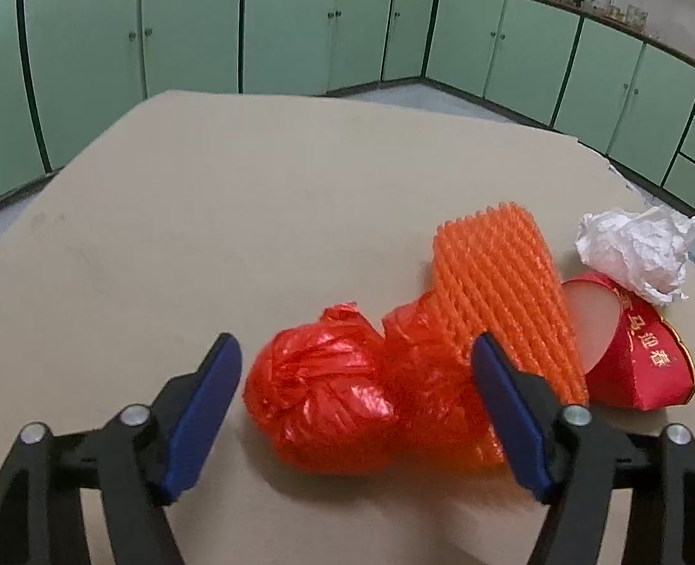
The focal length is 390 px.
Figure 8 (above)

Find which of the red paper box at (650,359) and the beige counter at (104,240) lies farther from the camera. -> The beige counter is farther.
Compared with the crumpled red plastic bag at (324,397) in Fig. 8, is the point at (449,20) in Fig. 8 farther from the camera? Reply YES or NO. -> YES
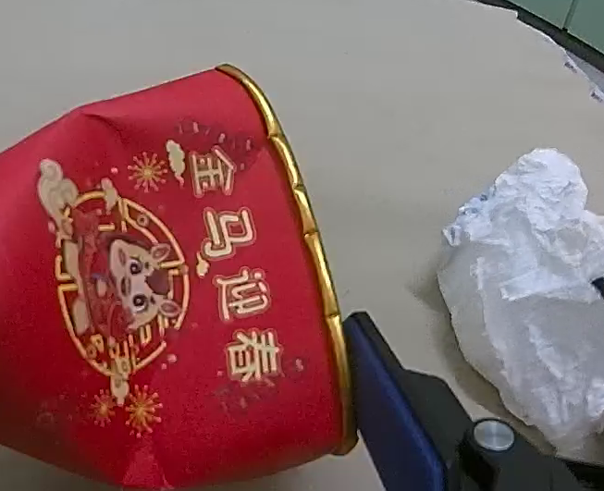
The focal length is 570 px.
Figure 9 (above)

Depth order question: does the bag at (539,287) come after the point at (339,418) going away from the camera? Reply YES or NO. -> YES
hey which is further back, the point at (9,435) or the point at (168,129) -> That's the point at (168,129).
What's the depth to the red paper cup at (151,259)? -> About 10.3 cm from the camera.
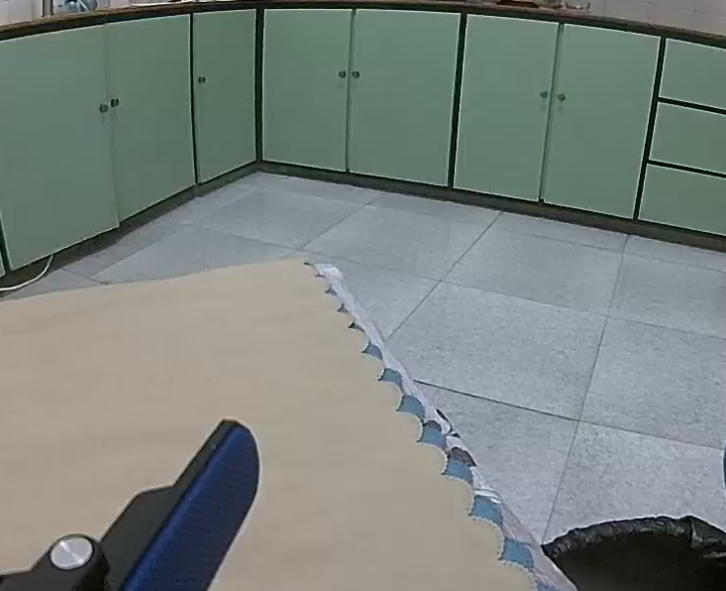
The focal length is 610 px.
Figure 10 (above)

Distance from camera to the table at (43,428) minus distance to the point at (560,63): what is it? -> Estimated -155.8 cm.
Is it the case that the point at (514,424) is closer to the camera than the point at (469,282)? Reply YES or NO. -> YES
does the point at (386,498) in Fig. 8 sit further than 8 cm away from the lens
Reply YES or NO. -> YES
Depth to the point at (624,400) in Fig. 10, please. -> 122.7 cm from the camera.
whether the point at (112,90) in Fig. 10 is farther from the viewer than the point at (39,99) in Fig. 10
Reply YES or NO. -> YES
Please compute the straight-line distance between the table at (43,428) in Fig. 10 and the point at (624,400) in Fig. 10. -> Roughly 116.1 cm.
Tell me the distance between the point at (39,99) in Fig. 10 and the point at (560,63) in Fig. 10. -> About 175.1 cm, straight-line.
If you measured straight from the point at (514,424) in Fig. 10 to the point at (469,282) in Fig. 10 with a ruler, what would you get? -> Looks like 64.7 cm.
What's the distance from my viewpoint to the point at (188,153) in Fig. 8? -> About 28.7 cm from the camera.
